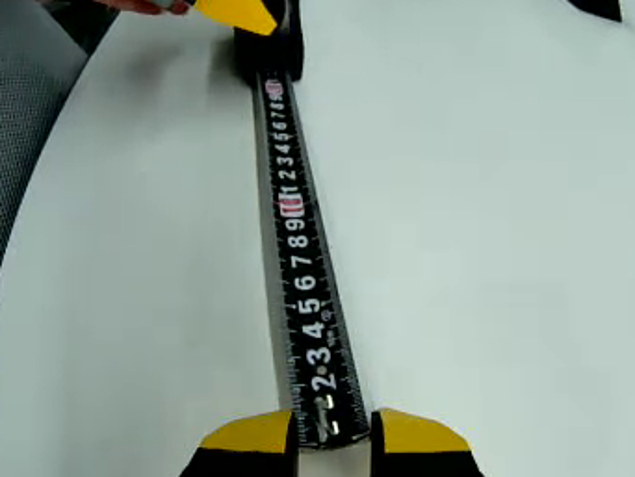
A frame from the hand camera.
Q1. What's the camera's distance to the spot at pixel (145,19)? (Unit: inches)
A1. 13.7 inches.

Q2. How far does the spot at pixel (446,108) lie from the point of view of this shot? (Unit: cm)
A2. 21.7 centimetres.

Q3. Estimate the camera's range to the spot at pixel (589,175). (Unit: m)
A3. 0.183 metres.

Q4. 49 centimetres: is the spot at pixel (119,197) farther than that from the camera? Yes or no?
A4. No.

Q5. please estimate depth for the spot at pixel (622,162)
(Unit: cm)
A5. 18.7 centimetres.

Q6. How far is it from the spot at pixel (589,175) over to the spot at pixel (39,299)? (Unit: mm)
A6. 305 millimetres.

